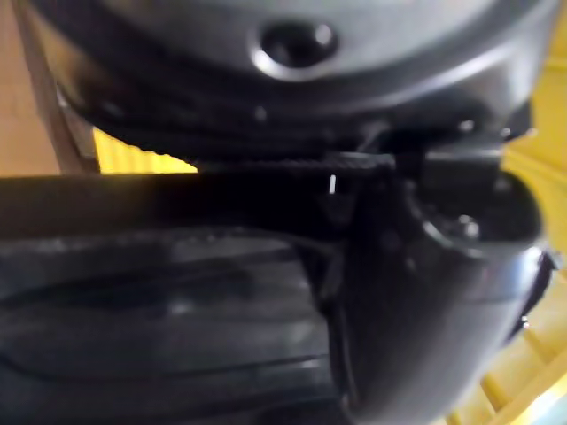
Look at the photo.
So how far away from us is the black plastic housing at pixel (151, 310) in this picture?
The depth is 71 mm.
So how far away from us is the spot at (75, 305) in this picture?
The depth is 68 mm.
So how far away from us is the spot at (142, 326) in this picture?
The depth is 72 mm.
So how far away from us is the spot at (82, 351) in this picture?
The depth is 73 mm.
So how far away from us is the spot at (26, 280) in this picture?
The depth is 64 mm.
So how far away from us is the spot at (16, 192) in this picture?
The depth is 68 mm.
